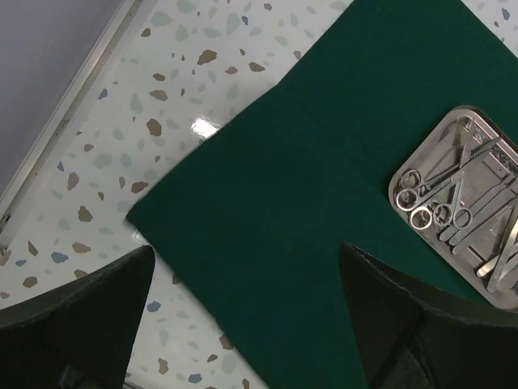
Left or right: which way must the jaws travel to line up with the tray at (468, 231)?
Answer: Right!
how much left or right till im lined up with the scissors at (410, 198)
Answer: My estimate is 18.9 cm to the right.
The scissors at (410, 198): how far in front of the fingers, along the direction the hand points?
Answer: Estimated 17.3 cm.
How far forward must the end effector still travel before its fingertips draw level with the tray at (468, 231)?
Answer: Looks like 14.7 cm.
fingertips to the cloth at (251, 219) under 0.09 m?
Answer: No
